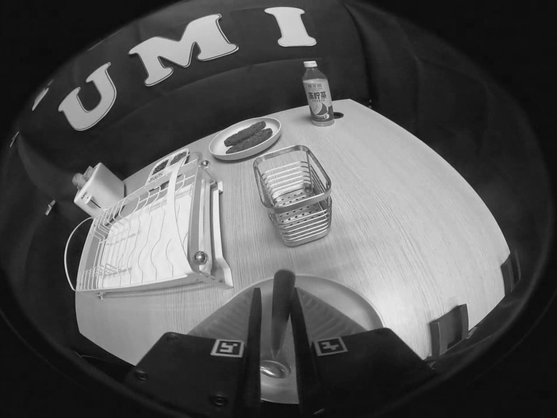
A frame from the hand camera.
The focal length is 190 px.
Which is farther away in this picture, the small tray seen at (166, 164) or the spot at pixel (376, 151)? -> the small tray seen at (166, 164)
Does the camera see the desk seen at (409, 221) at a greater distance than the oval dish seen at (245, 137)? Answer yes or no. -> no
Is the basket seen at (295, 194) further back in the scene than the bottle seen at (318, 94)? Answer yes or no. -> no
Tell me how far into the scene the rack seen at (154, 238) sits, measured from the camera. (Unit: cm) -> 32 cm
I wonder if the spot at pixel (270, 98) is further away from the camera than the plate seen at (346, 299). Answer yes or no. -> yes
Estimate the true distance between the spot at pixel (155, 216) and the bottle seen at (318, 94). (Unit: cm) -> 48 cm
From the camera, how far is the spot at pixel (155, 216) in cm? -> 36 cm
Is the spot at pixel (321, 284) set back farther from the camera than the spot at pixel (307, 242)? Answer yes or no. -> no
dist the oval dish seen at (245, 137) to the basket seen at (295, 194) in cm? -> 26 cm
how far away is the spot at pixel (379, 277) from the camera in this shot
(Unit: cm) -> 19 cm
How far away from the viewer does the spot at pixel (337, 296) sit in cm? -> 18 cm
